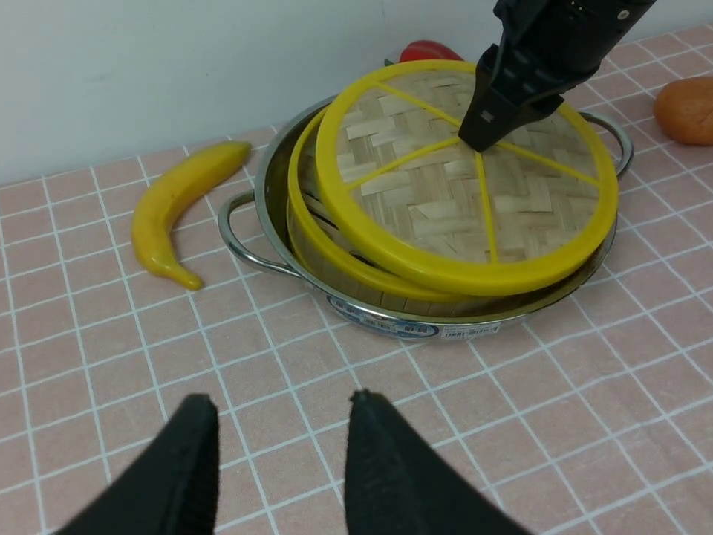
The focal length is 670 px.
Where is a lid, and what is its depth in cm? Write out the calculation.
Location: (478, 224)
Edge pixels: (321, 121), (601, 241)
Size in pixels = √((601 − 321)² + (241 − 121)²) = 305 px
Actual size ≈ 22.1 cm
Depth = focal length × actual size ÷ size in pixels = 670 × 22.1 ÷ 305 = 48.5 cm
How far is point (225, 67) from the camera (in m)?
0.641
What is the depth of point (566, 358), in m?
0.502
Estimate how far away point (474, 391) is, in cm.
48.8
